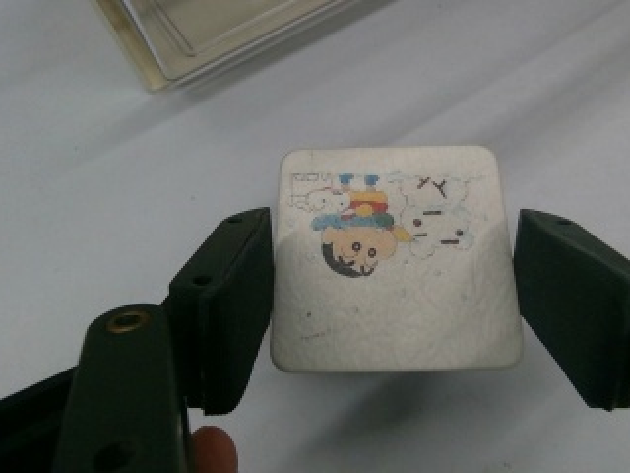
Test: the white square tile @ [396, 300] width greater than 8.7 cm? nope
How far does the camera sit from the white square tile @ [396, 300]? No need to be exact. around 9 cm
